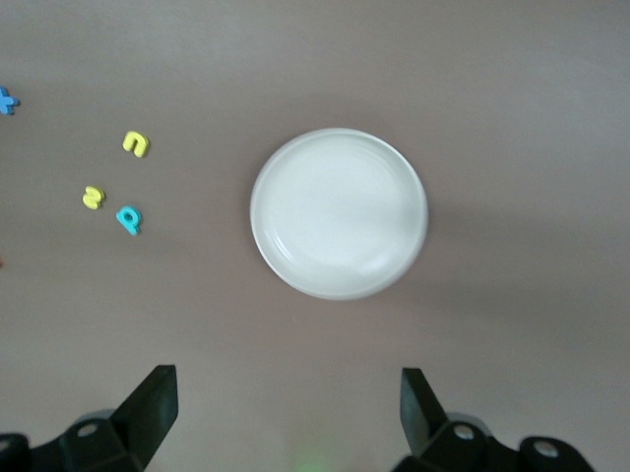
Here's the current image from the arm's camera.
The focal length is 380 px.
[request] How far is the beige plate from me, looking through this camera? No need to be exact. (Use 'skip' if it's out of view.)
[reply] The camera is separated from the beige plate by 18 inches.
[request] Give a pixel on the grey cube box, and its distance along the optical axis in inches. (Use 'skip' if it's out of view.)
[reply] skip
